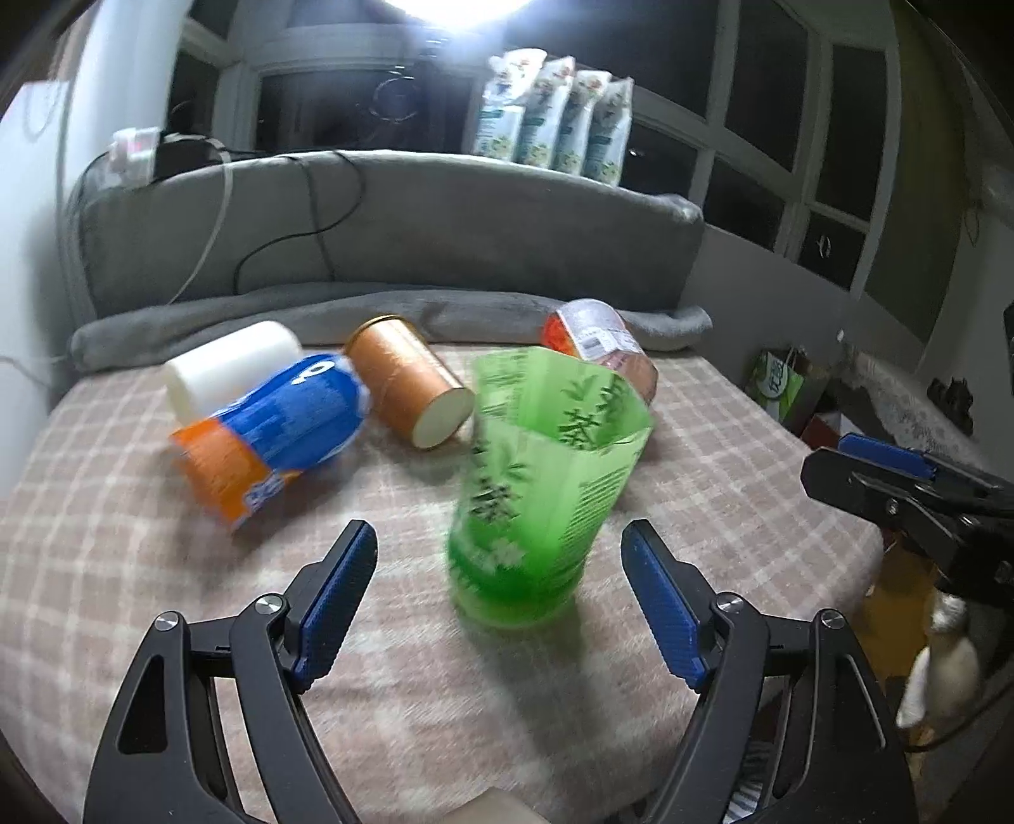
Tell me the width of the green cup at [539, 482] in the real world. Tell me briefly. Best guess: 5.2 cm.
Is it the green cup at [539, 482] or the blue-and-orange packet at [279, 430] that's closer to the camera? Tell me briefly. The green cup is in front.
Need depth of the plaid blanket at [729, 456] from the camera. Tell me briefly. Depth: 31.1 cm.
